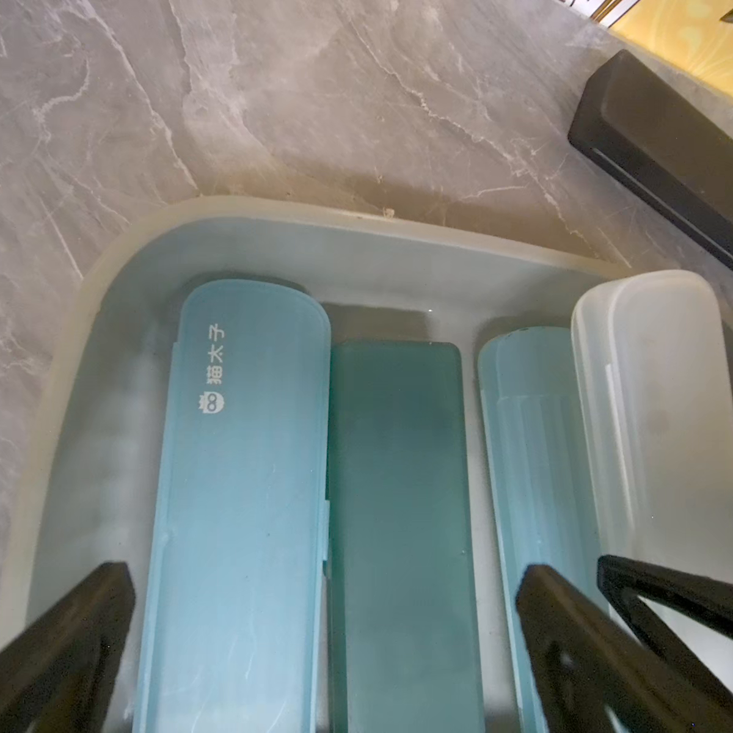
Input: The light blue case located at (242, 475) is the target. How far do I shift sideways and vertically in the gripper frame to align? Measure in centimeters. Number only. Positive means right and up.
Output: -3.3, -3.8
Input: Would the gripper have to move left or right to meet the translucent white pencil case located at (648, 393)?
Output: right
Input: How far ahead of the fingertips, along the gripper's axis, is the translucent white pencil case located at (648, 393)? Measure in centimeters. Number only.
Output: 9.0
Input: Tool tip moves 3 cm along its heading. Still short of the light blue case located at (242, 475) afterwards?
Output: Yes.
